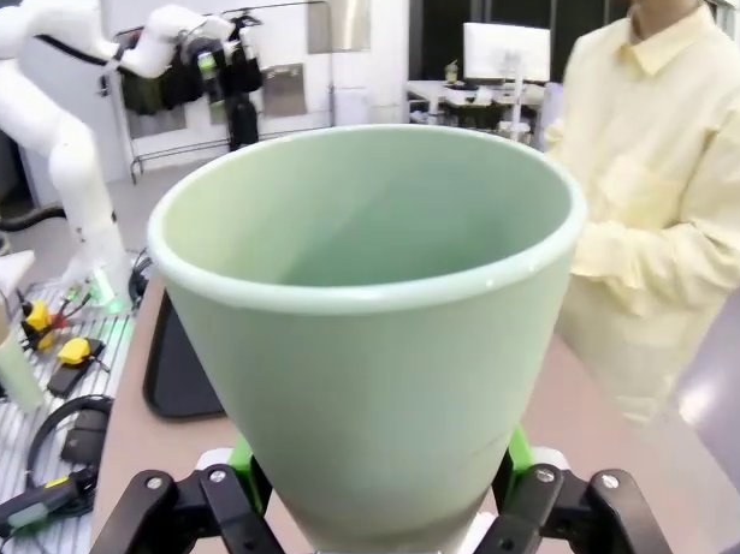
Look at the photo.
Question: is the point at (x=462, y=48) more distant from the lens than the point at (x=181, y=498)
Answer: Yes.

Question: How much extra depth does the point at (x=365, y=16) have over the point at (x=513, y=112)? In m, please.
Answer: 0.80m.

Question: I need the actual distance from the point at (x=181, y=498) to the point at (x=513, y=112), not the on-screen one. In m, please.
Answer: 3.24m.

